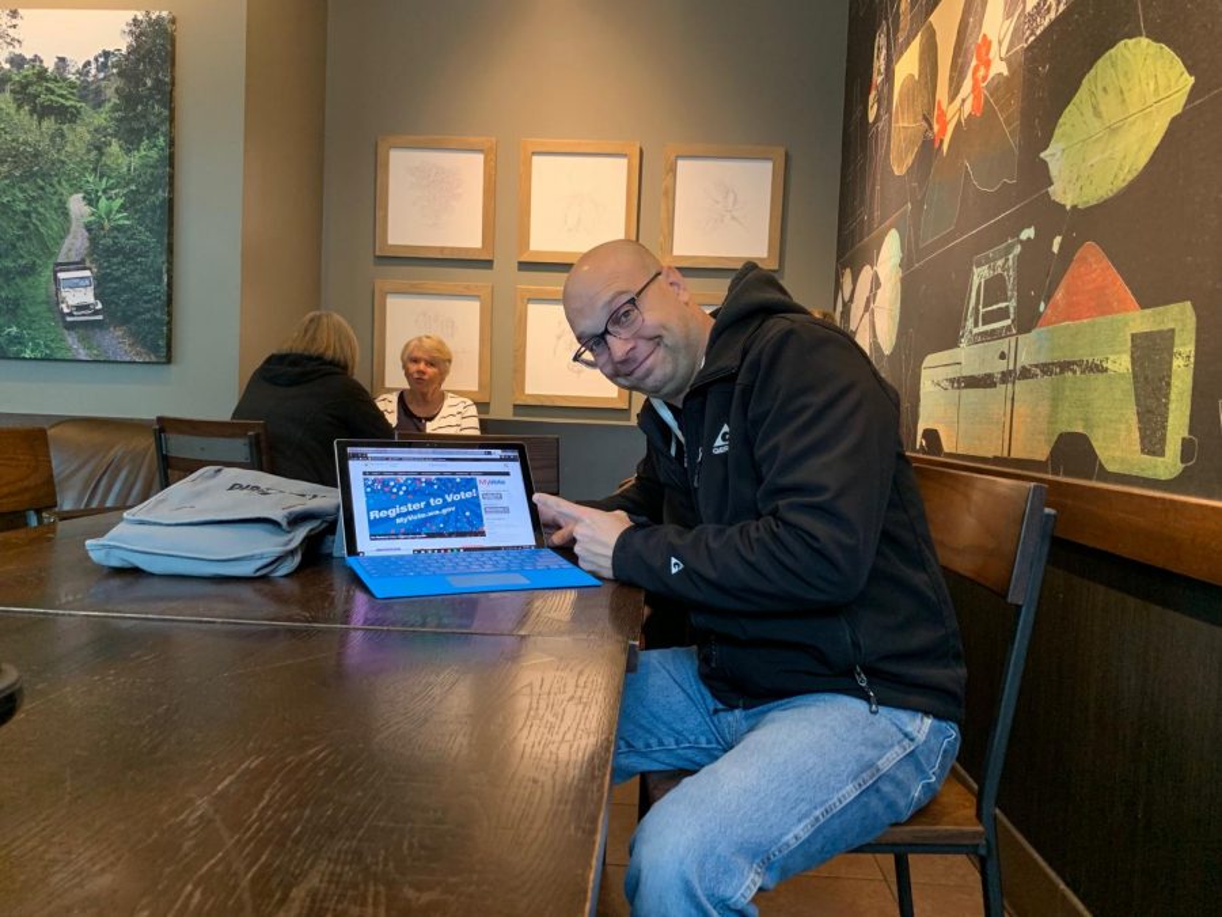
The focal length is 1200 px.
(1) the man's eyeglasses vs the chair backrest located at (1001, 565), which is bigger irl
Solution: the chair backrest
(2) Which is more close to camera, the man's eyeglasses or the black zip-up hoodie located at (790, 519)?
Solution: the black zip-up hoodie
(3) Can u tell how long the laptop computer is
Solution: ~0.34 metres
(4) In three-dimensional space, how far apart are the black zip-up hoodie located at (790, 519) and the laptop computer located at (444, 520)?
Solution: ~0.47 metres
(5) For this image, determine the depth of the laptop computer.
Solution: ~1.52 metres
